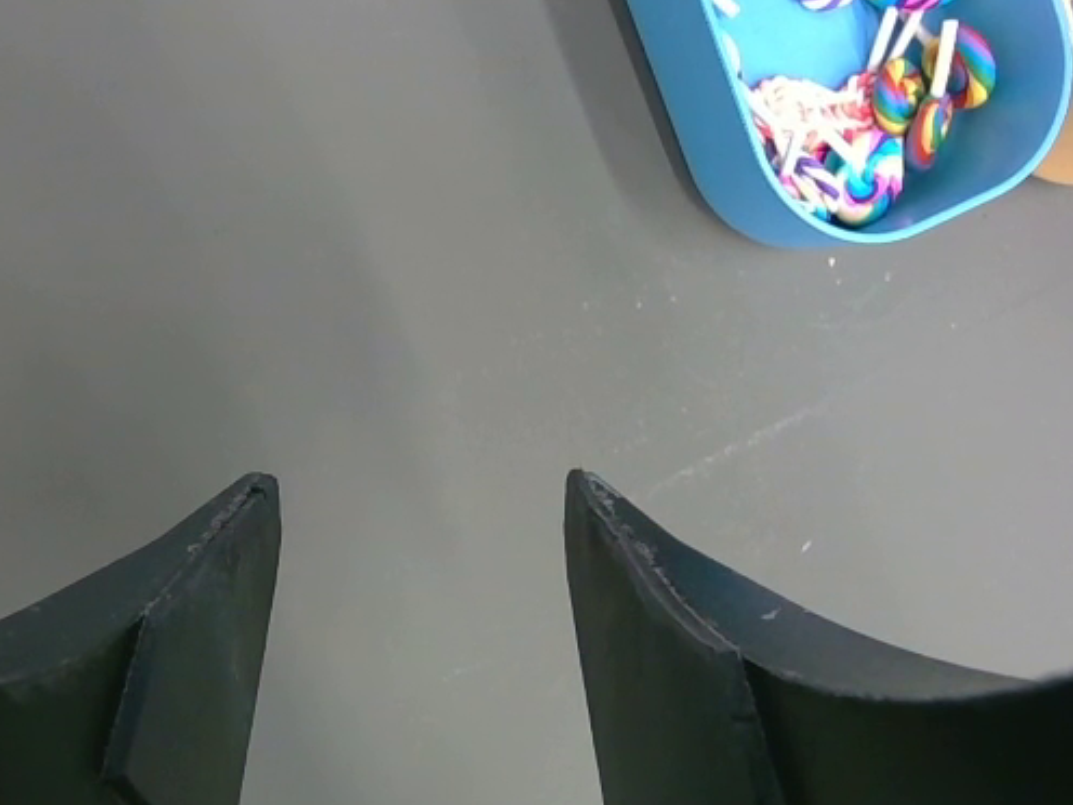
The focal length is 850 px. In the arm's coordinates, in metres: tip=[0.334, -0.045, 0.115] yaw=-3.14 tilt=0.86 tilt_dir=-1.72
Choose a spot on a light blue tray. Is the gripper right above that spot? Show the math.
Light blue tray: pixel (1000, 137)
Spot straight below the gripper: (366, 444)
Error right in the picture ≈ 0.186 m
Error up in the picture ≈ 0.089 m
Picture right, in the arm's axes = (cos(yaw), sin(yaw)) = (cos(-3.14), sin(-3.14)) = (-1.000, -0.002)
Picture up, in the arm's axes = (-sin(yaw), cos(yaw)) = (0.002, -1.000)
Move = error right × picture right + error up × picture up = 0.186 × (-1.000, -0.002) + 0.089 × (0.002, -1.000) = (-0.186, -0.089) m
Target = tip + move = (0.334, -0.045) + (-0.186, -0.089) = (0.148, -0.134) m
Length of the move = √((-0.186)² + (-0.089)²) = 0.206 m
Lined up (within 0.02 m)? 0.206 ≥ 0.02, so no
